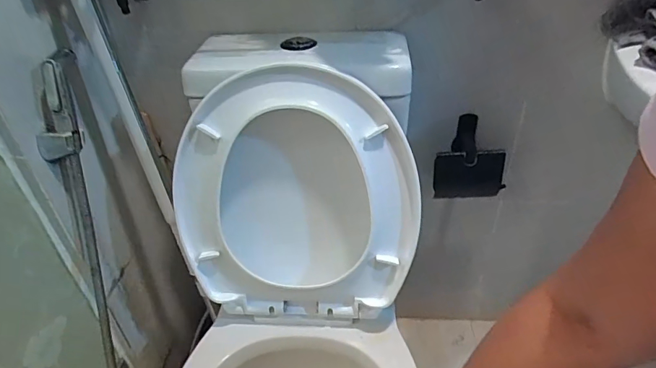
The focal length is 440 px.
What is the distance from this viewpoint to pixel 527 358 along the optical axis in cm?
33.4

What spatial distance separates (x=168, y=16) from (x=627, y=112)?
2.656 ft

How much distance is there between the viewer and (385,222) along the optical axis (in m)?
0.635

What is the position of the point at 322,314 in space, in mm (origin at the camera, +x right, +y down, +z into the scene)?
(-9, 215, 718)

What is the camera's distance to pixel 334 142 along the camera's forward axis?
0.621m

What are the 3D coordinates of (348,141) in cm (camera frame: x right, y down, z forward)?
(2.8, -5.8, 59.8)

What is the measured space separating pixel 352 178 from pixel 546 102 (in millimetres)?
388

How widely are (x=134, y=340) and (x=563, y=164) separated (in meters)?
0.892

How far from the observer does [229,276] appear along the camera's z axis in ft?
2.249

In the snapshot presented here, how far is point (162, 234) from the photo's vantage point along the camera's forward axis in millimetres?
927

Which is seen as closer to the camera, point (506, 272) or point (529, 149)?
point (529, 149)

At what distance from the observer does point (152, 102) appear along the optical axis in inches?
33.08

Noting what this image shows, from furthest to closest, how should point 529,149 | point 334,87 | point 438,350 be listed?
point 438,350 → point 529,149 → point 334,87

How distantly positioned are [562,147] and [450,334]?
0.572 m

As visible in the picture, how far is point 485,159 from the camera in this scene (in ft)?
2.544

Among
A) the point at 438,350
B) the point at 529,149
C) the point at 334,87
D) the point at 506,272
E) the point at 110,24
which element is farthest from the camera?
the point at 438,350

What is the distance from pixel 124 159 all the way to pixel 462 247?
71.3 cm

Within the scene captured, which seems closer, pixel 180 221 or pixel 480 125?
pixel 180 221

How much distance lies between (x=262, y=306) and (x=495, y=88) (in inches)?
21.22

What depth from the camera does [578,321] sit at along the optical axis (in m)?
0.315

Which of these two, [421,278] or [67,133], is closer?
[67,133]

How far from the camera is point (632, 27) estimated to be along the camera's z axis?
64.4 cm

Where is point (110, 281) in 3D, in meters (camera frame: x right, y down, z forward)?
(-0.382, 0.170, 0.767)
